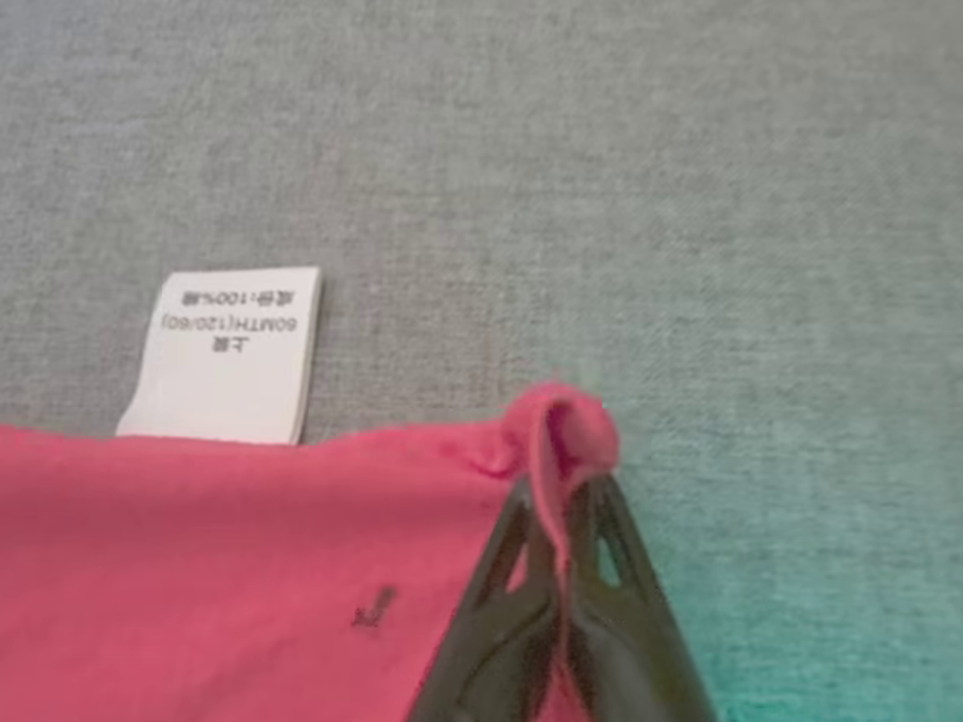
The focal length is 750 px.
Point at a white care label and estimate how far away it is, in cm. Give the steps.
Location: (230, 335)
Edges: (146, 347), (310, 357)
Size in the image = √((310 - 146)² + (357 - 347)²) = 164 px
Real size ≈ 2.7 cm
Distance = focal length · real size / size in the image = 750 · 2.7 / 164 = 12.3 cm
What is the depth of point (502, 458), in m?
0.105
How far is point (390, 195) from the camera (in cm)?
12.9
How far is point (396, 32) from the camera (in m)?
0.144
